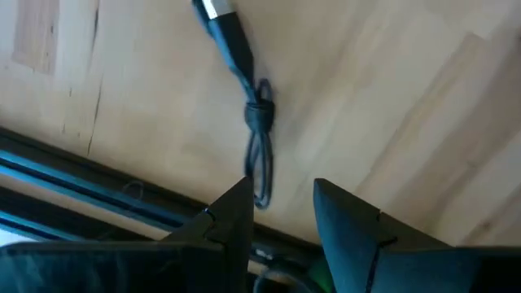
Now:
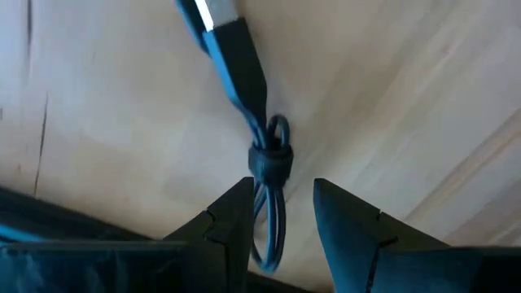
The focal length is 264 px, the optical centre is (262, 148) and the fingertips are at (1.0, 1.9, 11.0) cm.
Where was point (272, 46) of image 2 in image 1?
[257, 31]
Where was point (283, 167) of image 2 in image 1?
[271, 118]
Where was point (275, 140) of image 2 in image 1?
[262, 99]
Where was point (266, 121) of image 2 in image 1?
[255, 83]
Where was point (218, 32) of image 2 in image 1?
[219, 20]
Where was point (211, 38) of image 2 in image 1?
[214, 24]
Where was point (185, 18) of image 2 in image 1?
[196, 12]
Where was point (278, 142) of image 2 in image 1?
[264, 100]
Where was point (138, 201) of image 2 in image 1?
[164, 159]
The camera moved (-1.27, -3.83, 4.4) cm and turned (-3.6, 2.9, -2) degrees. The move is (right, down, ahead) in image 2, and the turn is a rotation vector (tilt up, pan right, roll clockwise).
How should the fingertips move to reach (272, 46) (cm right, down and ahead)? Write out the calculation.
Same point in image 1: (257, 31)
Lens distortion: small
Without the rotation = (257, 31) rotated by (3.6, -2.9, 2) degrees = (248, 10)
Shift in y = 10 − 46 = -36 px
Pixels from centre = 10 − 148 = -138 px
Depth = (focal length × move down − pixels from centre × move ahead) / shift = (264 × (-3.83) − (-138) × 4.4) / (-36) = (-1011.12 − (-607.2)) / (-36) = -403.92 / (-36) = 11.2 cm
Right of the camera = (x − centre x) × depth / focal length = (272 − 262) × 11.2 / 264 = 0.4 cm
Down from the camera = (y − centre y) × depth / focal length = (46 − 148) × 11.2 / 264 = -4.3 cm
From the fingertips = (right, down, depth) − fingertips = (0.4, -4.3, 11.2) − (1.0, 1.9, 11.0) = (-0.6, -6.2, 0.2) cm
Between the fingers? no
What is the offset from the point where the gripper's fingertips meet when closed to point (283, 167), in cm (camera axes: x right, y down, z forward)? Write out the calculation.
Same point in image 1: (271, 118)
Lens distortion: small
Without the rotation = (271, 118) rotated by (3.6, -2.9, 2) degrees = (259, 101)
Shift in y = 101 − 167 = -66 px
Pixels from centre = 101 − 148 = -47 px
Depth = (focal length × move down − pixels from centre × move ahead) / shift = (264 × (-3.83) − (-47) × 4.4) / (-66) = (-1011.12 − (-206.8)) / (-66) = -804.32 / (-66) = 12.2 cm
Right of the camera = (x − centre x) × depth / focal length = (283 − 262) × 12.2 / 264 = 1.0 cm
Down from the camera = (y − centre y) × depth / focal length = (167 − 148) × 12.2 / 264 = 0.9 cm
From the fingertips = (right, down, depth) − fingertips = (1.0, 0.9, 12.2) − (1.0, 1.9, 11.0) = (0.0, -1.0, 1.2) cm
Between the fingers? no
